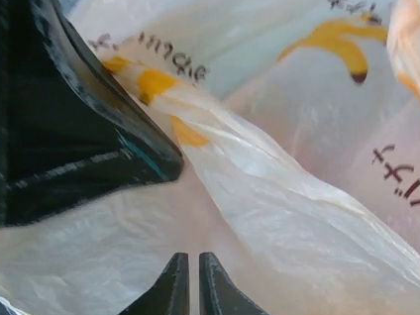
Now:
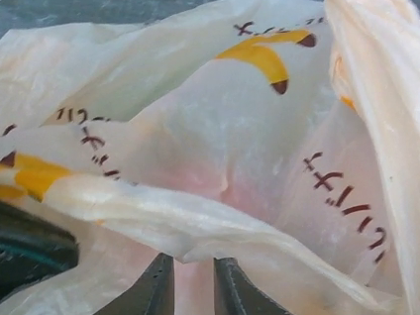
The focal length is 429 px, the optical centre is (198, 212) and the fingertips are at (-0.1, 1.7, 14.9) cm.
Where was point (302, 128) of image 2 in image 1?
[375, 120]
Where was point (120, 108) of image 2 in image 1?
[203, 52]
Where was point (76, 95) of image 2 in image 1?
[163, 25]
